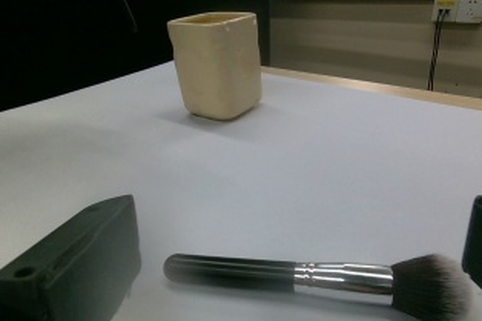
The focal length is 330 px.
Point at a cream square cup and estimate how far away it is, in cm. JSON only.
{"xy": [214, 37], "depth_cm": 34.1}
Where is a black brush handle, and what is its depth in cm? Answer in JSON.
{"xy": [221, 272], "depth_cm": 18.9}
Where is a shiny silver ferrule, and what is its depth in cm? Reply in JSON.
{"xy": [350, 281], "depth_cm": 17.4}
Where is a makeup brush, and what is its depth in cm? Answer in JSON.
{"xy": [422, 284], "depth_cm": 16.1}
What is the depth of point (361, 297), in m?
0.179
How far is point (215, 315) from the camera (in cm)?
18.0
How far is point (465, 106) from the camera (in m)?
0.435
